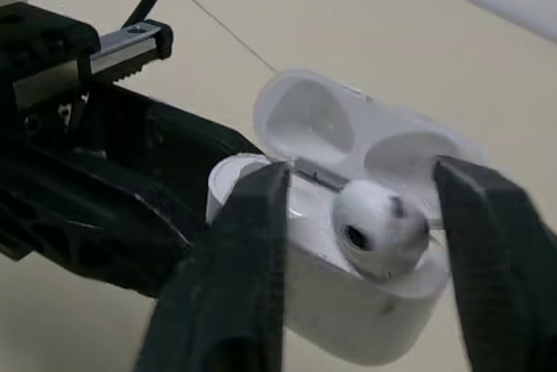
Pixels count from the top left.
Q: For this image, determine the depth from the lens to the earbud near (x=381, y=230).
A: 3.4 in
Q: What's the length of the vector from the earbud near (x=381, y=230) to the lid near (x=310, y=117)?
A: 1.9 in
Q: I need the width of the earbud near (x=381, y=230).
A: 0.7 in
